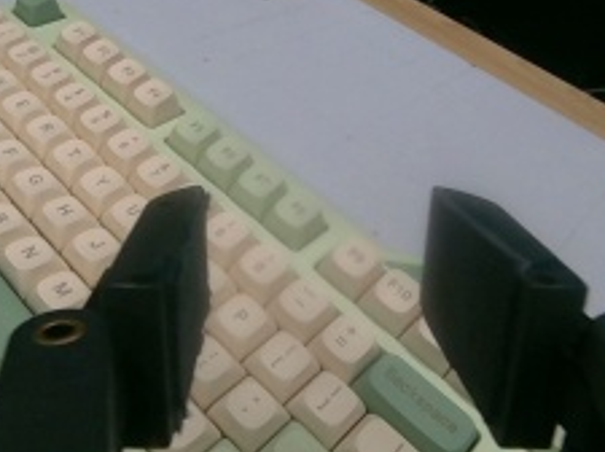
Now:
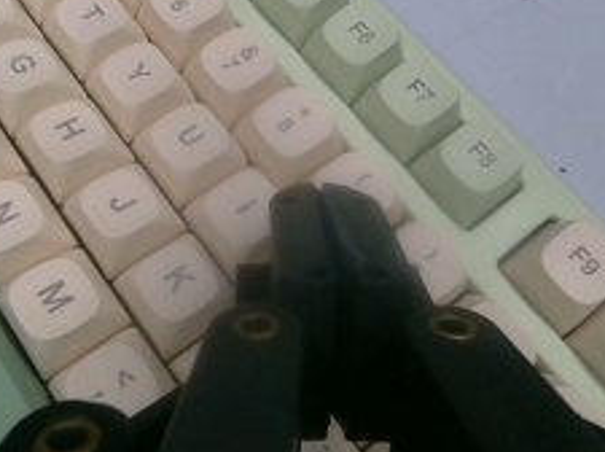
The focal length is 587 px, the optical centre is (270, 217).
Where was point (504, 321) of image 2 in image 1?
[313, 289]
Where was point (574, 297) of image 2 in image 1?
[351, 275]
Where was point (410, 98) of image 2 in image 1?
[256, 183]
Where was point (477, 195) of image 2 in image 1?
[296, 229]
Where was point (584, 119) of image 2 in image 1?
[389, 204]
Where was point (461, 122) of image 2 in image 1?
[285, 193]
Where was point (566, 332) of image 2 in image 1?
[355, 298]
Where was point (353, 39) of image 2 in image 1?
[223, 156]
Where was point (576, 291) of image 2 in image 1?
[352, 272]
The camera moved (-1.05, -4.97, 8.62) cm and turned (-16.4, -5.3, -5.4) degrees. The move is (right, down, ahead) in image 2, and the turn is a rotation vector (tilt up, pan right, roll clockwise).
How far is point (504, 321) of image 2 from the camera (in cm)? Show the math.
In image 1: (313, 289)
Lens distortion: small
With the camera's turn undone = (313, 289) rotated by (16.4, 5.3, 5.4) degrees = (370, 126)
Parallax in y = 126 − 321 = -195 px
Pixels from centre = 126 − 217 = -91 px
Depth = (focal length × move down − pixels from centre × move ahead) ÷ parallax = (587 × (-4.97) − (-91) × 8.62) ÷ (-195) = (-2917.39 − (-784.42)) ÷ (-195) = -2132.97 ÷ (-195) = 10.9 cm
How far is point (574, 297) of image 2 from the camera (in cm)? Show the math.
In image 1: (351, 275)
Lens distortion: small
With the camera's turn undone = (351, 275) rotated by (16.4, 5.3, 5.4) degrees = (411, 115)
Parallax in y = 115 − 297 = -182 px
Pixels from centre = 115 − 217 = -102 px
Depth = (focal length × move down − pixels from centre × move ahead) ÷ parallax = (587 × (-4.97) − (-102) × 8.62) ÷ (-182) = (-2917.39 − (-879.24)) ÷ (-182) = -2038.15 ÷ (-182) = 11.2 cm
